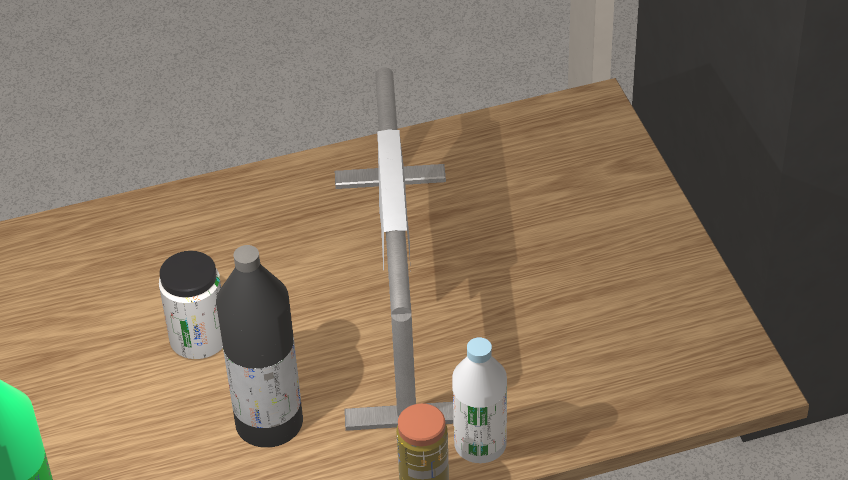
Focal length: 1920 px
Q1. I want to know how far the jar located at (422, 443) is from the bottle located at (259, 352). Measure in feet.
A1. 0.7 feet.

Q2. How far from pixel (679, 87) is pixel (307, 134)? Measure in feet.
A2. 3.4 feet.

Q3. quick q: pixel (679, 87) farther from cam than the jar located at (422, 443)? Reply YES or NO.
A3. YES.

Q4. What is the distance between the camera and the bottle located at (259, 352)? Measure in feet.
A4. 7.6 feet.

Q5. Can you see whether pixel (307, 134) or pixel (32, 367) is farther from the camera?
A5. Pixel (307, 134).

